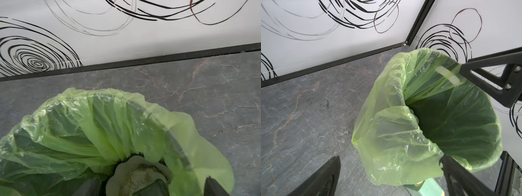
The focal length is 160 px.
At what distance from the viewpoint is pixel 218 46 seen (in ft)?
1.398

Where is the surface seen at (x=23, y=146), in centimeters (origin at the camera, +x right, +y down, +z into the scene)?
(-10.1, 4.3, 17.3)

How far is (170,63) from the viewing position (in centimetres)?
43.8

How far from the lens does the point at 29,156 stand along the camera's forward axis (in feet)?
0.589

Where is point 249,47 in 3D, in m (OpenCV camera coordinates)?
(0.323, -0.128, 0.402)

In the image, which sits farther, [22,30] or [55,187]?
[22,30]

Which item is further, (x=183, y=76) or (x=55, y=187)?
(x=183, y=76)

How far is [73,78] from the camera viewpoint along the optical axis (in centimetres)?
52.1

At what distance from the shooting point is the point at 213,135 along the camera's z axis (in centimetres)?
33.1

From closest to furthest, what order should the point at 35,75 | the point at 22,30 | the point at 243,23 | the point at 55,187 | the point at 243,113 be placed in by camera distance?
1. the point at 55,187
2. the point at 243,113
3. the point at 243,23
4. the point at 22,30
5. the point at 35,75

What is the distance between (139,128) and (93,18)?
340mm

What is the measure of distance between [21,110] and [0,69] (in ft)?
0.660

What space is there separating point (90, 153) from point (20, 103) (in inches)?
16.86

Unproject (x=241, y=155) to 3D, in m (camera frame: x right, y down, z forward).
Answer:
(0.219, 0.106, 0.300)

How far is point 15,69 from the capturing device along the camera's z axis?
0.619 metres

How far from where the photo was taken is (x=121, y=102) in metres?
0.144

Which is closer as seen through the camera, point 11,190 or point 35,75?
point 11,190

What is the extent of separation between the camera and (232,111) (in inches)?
13.31

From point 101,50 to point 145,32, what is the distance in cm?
14.6

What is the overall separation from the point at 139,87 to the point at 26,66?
0.410m

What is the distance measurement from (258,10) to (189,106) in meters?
0.252

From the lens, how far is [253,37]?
0.389 meters

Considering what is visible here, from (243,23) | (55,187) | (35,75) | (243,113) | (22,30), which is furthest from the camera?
(35,75)
